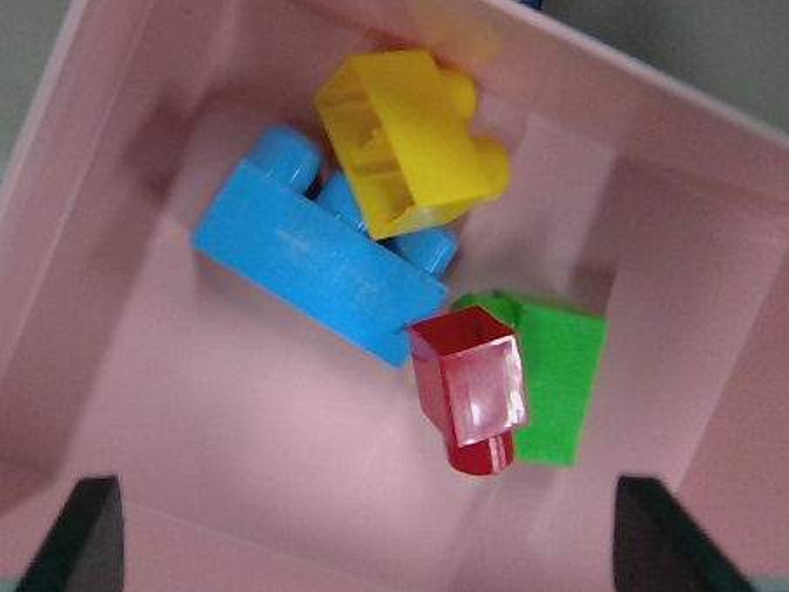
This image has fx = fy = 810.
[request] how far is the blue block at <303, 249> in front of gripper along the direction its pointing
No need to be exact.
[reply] I'd say 15 cm.
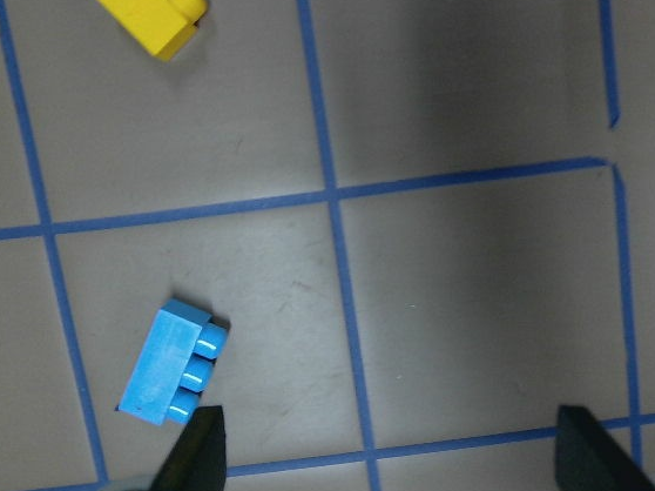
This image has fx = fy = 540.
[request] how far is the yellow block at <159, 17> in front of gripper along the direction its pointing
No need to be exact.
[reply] I'd say 26 cm.
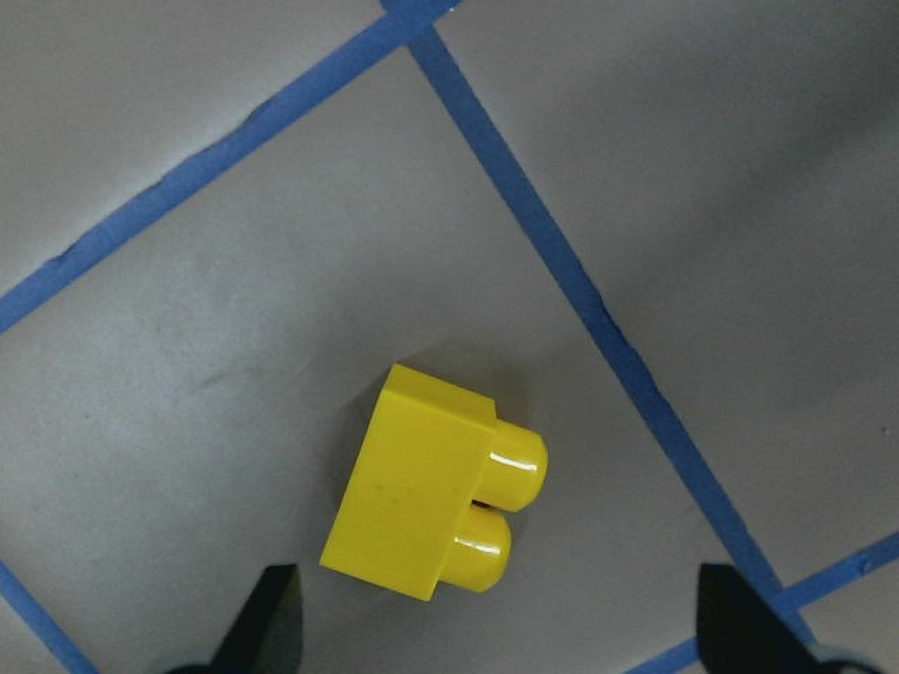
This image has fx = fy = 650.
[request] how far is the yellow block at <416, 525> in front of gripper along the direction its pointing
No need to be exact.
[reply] I'd say 4 cm.
